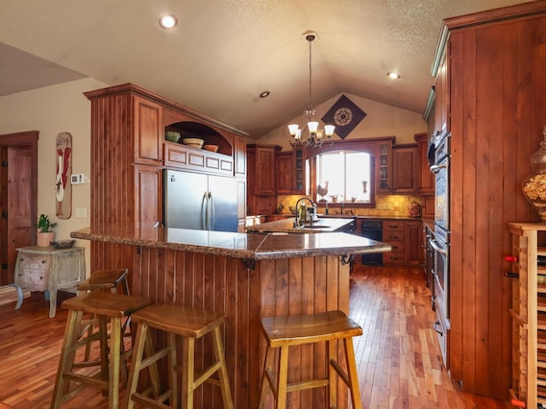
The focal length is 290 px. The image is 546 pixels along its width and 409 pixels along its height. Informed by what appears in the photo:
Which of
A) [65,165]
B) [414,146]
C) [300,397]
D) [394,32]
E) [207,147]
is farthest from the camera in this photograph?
[414,146]

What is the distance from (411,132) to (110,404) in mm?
6163

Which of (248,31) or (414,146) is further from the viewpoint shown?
(414,146)

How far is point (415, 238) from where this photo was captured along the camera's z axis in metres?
5.33

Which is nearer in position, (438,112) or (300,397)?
(300,397)

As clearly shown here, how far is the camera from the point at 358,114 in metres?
6.27

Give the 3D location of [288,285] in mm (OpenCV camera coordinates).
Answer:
(83, 415, 1502)

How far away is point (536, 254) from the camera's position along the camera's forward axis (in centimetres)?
156

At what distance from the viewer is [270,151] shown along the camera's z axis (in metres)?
6.70

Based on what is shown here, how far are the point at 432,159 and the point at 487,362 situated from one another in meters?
2.85

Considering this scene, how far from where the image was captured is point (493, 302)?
73.4 inches

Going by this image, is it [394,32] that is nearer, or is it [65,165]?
[394,32]

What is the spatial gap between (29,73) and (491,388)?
516cm

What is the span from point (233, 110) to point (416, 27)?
10.2ft

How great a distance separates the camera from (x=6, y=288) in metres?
4.18

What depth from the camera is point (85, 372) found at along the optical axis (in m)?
2.17

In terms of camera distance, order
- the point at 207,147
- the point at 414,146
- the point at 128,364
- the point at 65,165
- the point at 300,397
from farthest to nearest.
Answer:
the point at 414,146 > the point at 207,147 > the point at 65,165 > the point at 128,364 > the point at 300,397

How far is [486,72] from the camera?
6.13 feet

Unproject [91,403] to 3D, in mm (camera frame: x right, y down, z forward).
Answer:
(-1112, 1227, 1836)

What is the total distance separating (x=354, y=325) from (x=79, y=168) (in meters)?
3.54

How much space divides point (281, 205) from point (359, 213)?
1.89 metres

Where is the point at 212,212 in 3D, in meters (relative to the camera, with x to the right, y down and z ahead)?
(-0.82, 0.11, 4.08)

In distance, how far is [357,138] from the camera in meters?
6.15
